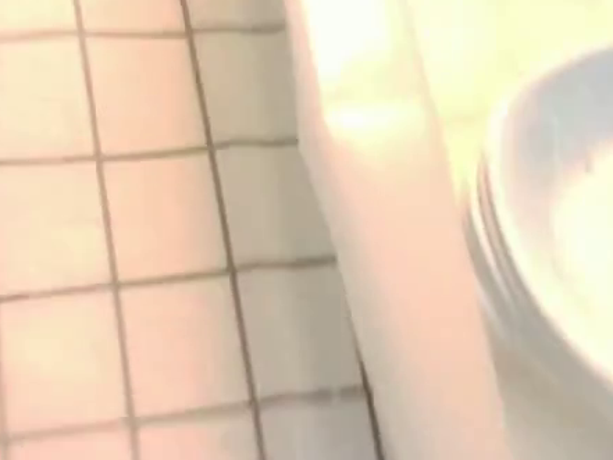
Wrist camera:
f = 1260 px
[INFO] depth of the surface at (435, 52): 46.0 cm.
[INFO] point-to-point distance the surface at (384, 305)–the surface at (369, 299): 0.5 cm.
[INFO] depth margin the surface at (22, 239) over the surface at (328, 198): 12.8 cm.
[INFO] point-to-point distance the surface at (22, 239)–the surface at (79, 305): 2.9 cm.
